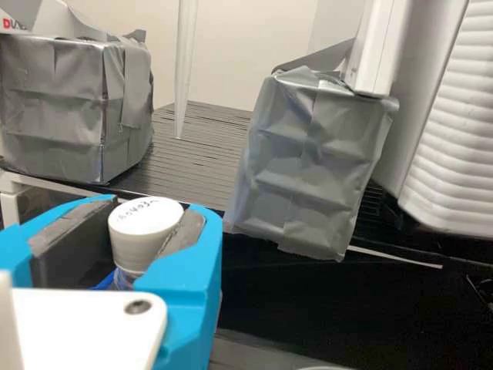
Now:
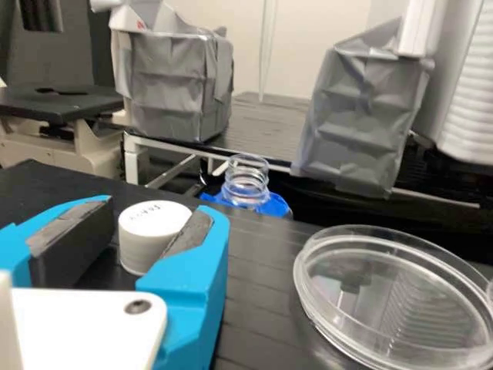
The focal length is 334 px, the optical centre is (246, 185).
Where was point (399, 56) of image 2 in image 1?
[356, 94]
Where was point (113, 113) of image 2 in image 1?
out of view
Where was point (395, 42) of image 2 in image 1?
[349, 71]
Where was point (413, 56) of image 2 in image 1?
[373, 95]
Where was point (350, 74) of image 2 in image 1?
[295, 111]
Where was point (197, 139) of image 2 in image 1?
[98, 179]
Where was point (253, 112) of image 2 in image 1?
[186, 130]
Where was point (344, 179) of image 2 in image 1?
[289, 240]
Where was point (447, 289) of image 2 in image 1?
out of view
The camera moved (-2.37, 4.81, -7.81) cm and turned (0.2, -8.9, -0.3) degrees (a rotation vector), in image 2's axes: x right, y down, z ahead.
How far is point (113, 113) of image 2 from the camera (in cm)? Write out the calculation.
Same point in image 1: out of view, so can't triangulate
Estimated depth: about 42.6 cm
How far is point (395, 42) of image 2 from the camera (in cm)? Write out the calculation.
Same point in image 1: (349, 71)
Lens distortion: small
Without the rotation = (349, 71) rotated by (-0.2, 8.9, 0.3) degrees = (410, 66)
Disparity in y = 66 - 42 = 24 px
Pixels from centre = 66 - 185 = -119 px
Depth = (focal length * move down - pixels from centre * move ahead) / disparity = (334 * 4.81 - (-119) * (-7.81)) / 24 = (1606.54 - 929.39) / 24 = 677.15 / 24 = 28.2 cm
